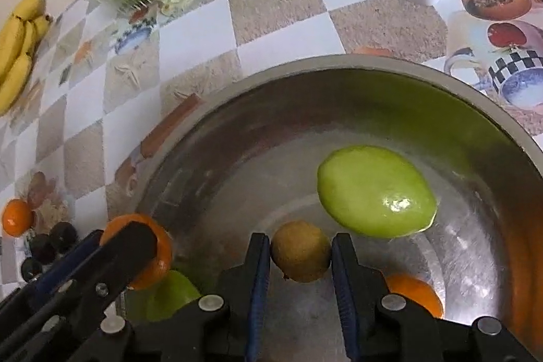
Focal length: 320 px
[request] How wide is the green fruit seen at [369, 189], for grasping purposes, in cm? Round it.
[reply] 5 centimeters
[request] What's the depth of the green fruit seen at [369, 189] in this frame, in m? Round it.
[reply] 0.13 meters
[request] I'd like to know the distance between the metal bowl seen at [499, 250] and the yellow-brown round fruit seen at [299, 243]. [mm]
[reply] 97 millimeters
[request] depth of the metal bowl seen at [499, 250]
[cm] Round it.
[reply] 13 centimeters
